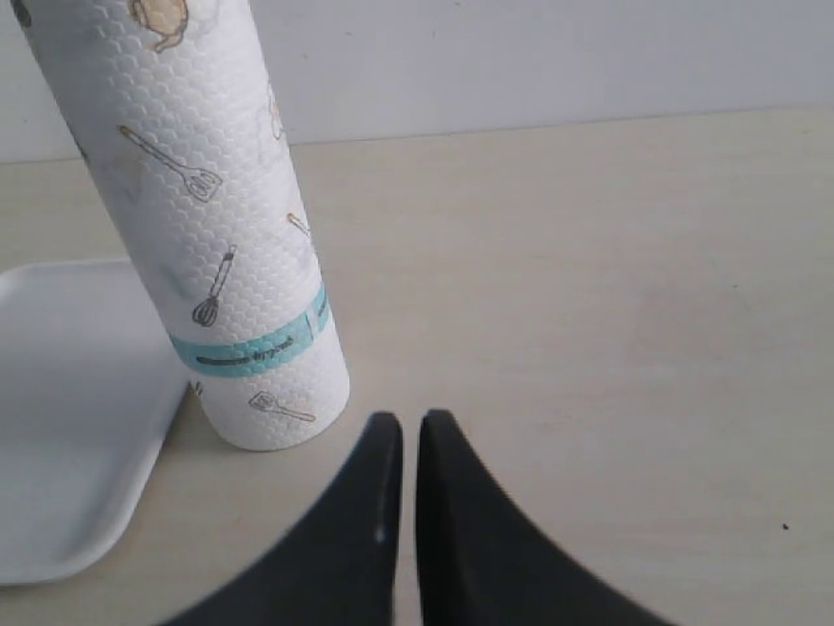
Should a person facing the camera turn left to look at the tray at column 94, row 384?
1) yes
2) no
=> 2)
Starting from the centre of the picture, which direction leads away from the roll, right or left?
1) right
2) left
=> 1)
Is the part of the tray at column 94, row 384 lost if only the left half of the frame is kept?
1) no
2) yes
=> 1)
